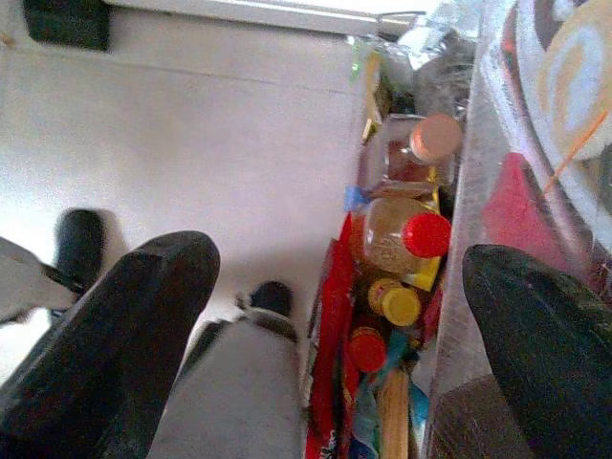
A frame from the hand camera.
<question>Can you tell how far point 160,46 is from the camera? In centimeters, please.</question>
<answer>Approx. 63.1 cm.</answer>
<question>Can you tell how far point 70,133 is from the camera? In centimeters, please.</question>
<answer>Approx. 61.4 cm.</answer>
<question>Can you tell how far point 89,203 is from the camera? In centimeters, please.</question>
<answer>Approx. 61.4 cm.</answer>
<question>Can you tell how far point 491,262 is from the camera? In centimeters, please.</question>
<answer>Approx. 8.7 cm.</answer>
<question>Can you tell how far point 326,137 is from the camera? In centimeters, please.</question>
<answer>Approx. 66.1 cm.</answer>
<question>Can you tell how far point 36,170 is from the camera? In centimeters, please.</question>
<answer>Approx. 60.6 cm.</answer>
